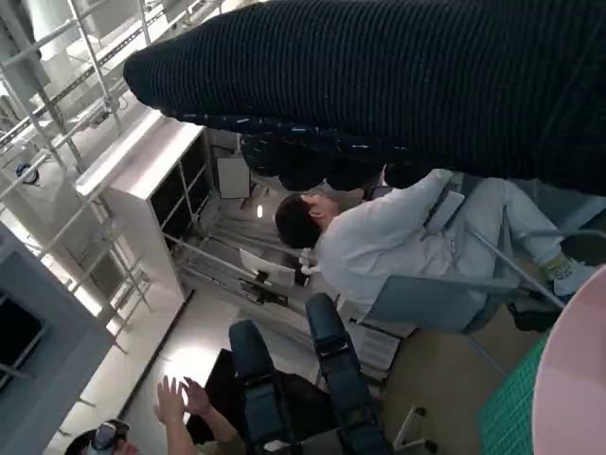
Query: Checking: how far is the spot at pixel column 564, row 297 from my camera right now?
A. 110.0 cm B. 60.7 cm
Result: A.
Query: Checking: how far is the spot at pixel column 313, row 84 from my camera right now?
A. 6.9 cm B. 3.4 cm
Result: A.
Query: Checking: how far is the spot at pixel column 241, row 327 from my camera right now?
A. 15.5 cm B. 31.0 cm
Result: A.
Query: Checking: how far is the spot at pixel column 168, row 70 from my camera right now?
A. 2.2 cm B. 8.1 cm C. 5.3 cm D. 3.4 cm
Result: B.
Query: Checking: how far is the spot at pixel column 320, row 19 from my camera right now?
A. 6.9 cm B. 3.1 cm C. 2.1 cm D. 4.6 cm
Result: A.
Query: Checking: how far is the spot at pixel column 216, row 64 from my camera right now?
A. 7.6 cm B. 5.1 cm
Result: A.
